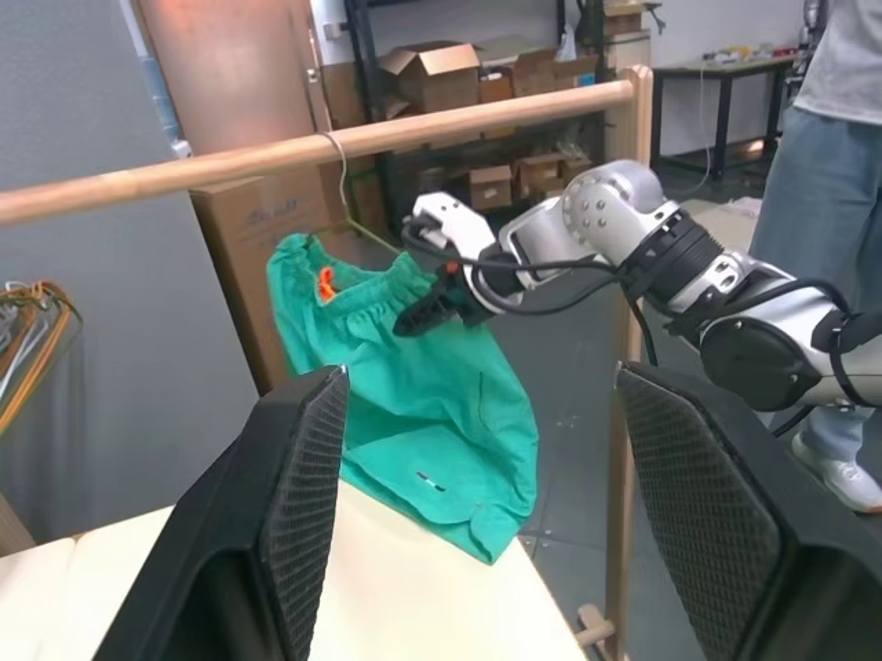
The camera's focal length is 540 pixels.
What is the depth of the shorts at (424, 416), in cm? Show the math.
Real size ≈ 29.1 cm
Edge pixels: (353, 265), (494, 563)
Apparent size = √((494 − 353)² + (563 − 265)²) = 330 px
Distance from the camera = focal length × real size ÷ apparent size = 540 × 29.1 ÷ 330 = 47.6 cm
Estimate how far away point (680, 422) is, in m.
0.080
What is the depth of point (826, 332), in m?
0.321
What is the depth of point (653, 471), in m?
0.091
